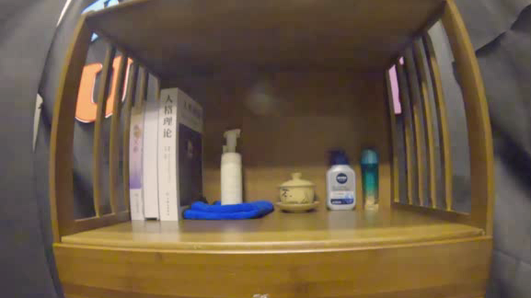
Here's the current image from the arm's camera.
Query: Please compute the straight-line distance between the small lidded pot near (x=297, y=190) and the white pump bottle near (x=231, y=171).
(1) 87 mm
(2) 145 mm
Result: 2
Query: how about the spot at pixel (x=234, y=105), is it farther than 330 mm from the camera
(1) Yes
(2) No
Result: 1
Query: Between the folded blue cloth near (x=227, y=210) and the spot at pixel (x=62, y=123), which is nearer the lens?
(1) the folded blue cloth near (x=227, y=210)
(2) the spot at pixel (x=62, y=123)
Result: 2
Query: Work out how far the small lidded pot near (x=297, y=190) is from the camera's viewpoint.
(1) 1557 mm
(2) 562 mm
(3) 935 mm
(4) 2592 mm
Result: 2
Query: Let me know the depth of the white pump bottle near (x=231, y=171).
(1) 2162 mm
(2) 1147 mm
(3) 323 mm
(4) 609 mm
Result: 4
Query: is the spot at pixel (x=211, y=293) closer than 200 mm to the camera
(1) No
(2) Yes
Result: 1
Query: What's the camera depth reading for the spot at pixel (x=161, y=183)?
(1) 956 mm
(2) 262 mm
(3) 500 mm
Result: 3
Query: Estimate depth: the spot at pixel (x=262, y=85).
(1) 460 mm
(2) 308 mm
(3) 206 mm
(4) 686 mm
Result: 4
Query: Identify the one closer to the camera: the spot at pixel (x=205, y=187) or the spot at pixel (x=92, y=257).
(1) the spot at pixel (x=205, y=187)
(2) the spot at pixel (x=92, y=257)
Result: 2
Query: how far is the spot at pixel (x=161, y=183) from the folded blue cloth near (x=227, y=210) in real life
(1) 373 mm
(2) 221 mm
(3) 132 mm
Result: 3
